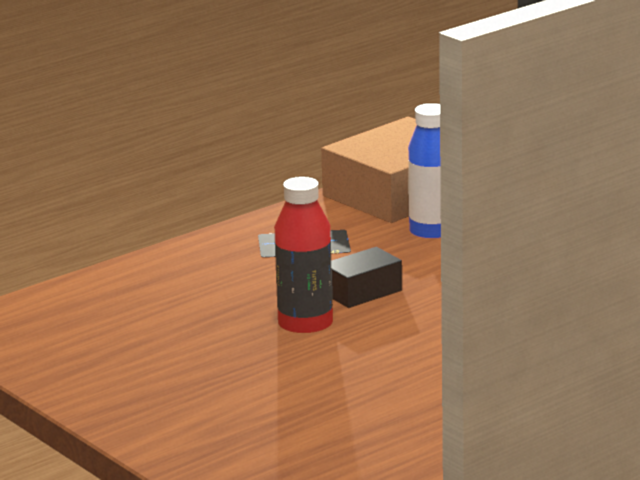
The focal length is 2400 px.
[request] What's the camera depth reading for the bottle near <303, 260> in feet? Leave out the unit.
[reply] 6.9
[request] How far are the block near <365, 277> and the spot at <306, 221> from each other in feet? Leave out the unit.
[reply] 0.4
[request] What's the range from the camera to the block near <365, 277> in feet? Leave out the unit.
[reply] 7.1
